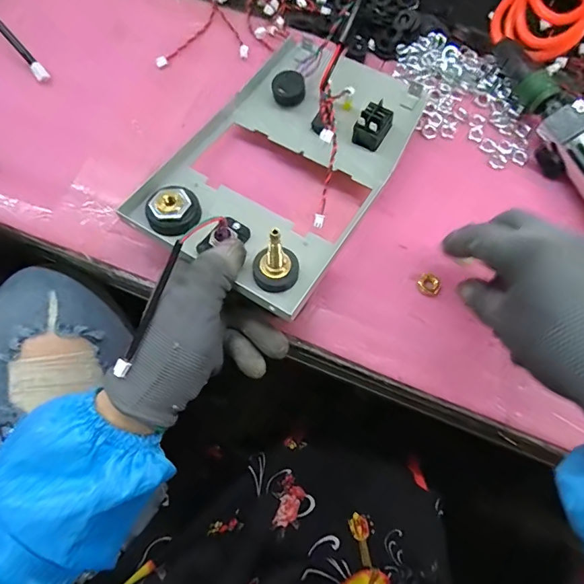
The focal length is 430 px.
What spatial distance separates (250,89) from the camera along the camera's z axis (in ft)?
1.194

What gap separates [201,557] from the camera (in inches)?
15.89

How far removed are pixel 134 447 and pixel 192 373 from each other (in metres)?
0.062

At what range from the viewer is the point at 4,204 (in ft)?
1.192

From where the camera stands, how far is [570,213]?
1.150 ft

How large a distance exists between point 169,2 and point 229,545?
535mm

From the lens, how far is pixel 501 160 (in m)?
0.373

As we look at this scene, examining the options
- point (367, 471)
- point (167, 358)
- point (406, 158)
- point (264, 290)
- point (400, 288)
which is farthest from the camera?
point (367, 471)

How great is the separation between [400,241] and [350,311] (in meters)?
0.074

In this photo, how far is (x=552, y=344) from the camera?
0.708ft

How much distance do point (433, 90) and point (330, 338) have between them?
0.250 metres

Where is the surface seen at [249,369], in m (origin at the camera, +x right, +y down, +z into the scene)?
(-0.029, 0.052, 0.292)

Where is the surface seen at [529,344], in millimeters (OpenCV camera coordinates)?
(125, 27, 226)

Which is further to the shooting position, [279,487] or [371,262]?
[279,487]

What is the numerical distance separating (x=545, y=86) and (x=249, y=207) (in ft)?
0.881

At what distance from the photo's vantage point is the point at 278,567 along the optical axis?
39.8 cm

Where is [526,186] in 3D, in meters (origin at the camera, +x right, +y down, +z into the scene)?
(0.200, -0.090, 0.366)

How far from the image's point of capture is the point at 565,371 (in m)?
0.212

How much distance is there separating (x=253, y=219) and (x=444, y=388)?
0.618ft

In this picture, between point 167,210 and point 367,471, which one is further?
point 367,471

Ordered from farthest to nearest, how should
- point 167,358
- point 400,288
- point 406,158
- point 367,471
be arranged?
point 367,471
point 406,158
point 400,288
point 167,358

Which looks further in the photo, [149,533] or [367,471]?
[367,471]

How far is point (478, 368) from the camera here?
1.050 ft
